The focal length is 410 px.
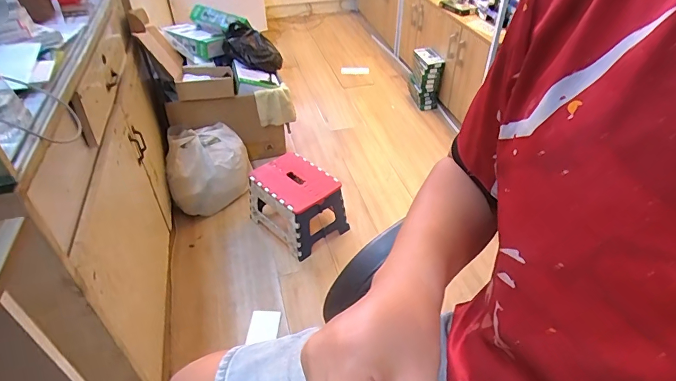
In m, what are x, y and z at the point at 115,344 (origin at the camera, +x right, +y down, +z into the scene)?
(-0.415, 0.286, 0.762)

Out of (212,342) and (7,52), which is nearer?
(7,52)

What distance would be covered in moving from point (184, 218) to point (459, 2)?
4.875 ft

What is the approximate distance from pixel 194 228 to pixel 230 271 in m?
0.240

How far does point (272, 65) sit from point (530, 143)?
1640mm

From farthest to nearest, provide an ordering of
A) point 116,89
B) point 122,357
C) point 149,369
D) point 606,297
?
point 116,89
point 149,369
point 122,357
point 606,297

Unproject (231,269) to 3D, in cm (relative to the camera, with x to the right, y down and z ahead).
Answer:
(-34.9, 26.0, 134.8)

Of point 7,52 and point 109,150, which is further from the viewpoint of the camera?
point 109,150

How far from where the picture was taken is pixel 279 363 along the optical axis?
19.61 inches

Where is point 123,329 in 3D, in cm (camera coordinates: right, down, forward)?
(-45.6, 29.4, 86.9)

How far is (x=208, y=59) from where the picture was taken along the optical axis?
74.10 inches

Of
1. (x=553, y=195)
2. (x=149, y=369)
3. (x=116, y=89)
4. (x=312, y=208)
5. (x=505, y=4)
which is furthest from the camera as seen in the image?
(x=505, y=4)

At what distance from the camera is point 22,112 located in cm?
65.7

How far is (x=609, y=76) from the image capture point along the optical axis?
22.7 centimetres

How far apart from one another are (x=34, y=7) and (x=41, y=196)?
0.676m

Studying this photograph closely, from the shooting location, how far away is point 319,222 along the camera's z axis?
1.377 m

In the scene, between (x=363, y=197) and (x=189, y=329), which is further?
(x=363, y=197)

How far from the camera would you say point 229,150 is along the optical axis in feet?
5.019

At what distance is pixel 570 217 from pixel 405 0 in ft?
7.037

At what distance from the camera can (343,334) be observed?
0.246m

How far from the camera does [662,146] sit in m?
0.198

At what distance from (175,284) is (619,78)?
1271 millimetres

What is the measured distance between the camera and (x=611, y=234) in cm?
21.6
